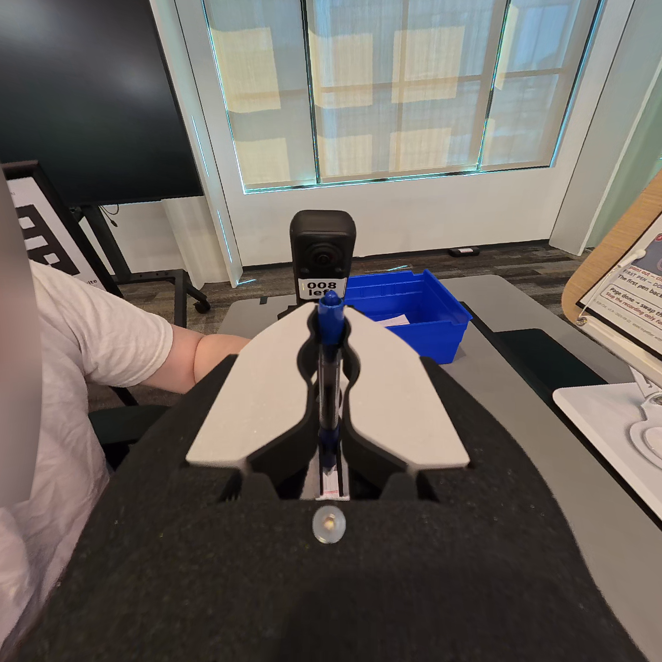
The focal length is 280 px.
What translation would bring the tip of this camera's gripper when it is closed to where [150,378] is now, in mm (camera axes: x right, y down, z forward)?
(-270, 82, 274)

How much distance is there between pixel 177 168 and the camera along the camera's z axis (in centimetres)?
137.0

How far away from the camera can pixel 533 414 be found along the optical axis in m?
0.40

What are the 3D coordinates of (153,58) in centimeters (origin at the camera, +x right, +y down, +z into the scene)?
(-74.0, -114.0, 116.1)

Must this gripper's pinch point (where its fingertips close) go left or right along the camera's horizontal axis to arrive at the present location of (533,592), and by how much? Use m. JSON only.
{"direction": "right", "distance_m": 0.031}

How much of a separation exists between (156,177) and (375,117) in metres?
1.95

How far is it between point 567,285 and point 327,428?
426 mm

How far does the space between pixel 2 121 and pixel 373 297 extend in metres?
1.83

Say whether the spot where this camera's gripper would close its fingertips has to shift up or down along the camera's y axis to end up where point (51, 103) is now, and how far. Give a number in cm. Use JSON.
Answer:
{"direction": "up", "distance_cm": 96.6}

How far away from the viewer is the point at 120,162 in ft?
4.37

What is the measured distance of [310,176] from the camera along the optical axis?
2.61m

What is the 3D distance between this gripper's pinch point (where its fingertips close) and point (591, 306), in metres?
0.39

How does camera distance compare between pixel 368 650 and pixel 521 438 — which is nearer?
pixel 368 650

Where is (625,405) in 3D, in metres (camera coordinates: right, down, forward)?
(0.418, 0.106, 0.394)

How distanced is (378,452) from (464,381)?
0.45 m

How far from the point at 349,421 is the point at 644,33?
373.1cm

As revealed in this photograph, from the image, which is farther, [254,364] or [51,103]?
[51,103]

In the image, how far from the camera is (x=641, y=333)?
29.3 centimetres

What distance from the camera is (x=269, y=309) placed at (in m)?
0.72

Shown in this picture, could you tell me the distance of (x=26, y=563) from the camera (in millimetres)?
261

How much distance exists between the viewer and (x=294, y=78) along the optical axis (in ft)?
7.33

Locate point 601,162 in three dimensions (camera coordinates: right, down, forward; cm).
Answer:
(235.6, -146.4, 241.9)

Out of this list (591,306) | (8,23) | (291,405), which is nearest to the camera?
(291,405)

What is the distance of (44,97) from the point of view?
118.0 centimetres

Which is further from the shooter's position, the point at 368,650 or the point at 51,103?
the point at 51,103

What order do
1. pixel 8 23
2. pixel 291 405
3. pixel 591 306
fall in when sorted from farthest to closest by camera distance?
1. pixel 8 23
2. pixel 591 306
3. pixel 291 405

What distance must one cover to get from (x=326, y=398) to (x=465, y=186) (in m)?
3.21
